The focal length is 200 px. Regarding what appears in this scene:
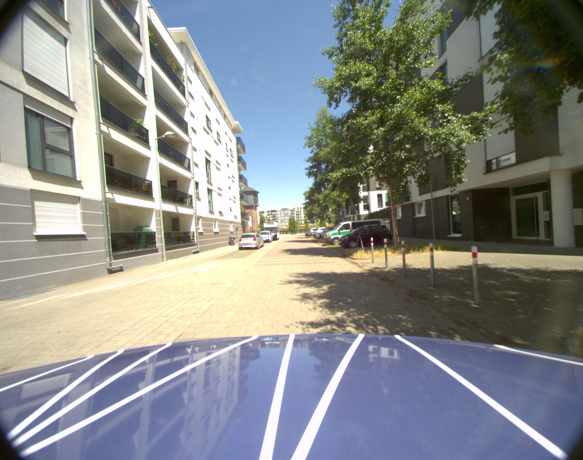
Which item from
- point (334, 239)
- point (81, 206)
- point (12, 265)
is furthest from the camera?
point (334, 239)

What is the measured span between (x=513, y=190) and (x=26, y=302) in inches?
839

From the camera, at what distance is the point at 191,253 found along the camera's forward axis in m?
15.1

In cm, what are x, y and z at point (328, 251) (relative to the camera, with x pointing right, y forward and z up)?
(265, 1490, -136)

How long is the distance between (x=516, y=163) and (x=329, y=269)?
9358mm

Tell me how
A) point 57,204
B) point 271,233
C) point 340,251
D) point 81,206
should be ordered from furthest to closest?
point 271,233
point 340,251
point 81,206
point 57,204

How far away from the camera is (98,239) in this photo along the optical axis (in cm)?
801

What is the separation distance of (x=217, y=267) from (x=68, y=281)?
15.8 ft

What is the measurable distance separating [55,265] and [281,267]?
24.7 feet

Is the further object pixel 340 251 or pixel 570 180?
pixel 340 251

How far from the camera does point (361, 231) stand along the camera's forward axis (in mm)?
14470

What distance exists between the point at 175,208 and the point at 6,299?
28.7 feet

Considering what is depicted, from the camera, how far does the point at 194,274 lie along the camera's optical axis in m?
8.21

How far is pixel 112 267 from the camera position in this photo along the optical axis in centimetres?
853

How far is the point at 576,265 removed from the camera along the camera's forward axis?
5.68 meters

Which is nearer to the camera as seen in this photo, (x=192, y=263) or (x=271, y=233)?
(x=192, y=263)

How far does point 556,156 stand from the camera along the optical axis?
7828 millimetres

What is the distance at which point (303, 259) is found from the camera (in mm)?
10857

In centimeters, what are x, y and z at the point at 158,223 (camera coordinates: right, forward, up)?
(-764, 1164, 50)

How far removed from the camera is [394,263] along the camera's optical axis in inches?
328

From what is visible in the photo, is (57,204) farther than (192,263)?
No

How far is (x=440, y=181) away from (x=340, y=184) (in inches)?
348

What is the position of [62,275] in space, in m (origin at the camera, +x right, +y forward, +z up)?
(-7.52, 6.68, -1.40)
